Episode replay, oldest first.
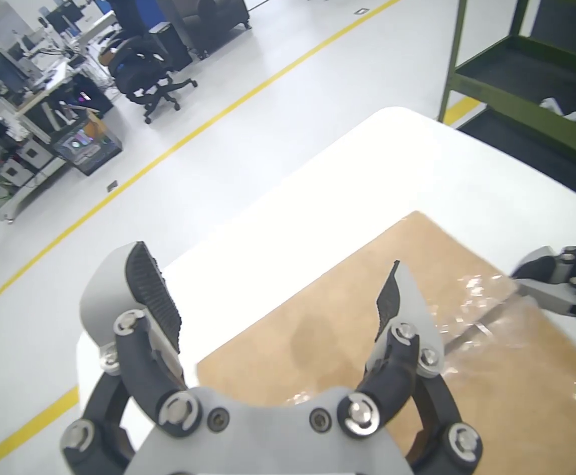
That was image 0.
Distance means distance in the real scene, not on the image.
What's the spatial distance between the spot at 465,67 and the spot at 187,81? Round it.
approximately 9 ft
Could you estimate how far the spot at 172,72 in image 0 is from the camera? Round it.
approximately 10 ft
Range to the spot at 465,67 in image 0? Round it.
approximately 3 ft
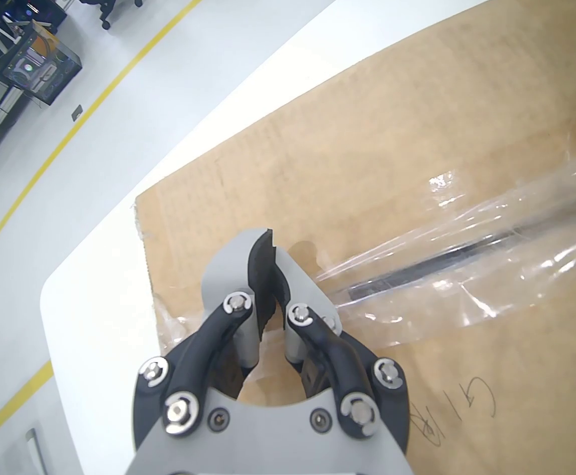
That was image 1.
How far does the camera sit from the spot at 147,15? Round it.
approximately 6 ft
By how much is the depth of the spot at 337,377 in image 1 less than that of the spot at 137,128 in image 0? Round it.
8 ft
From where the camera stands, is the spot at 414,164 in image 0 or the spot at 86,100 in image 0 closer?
the spot at 414,164 in image 0
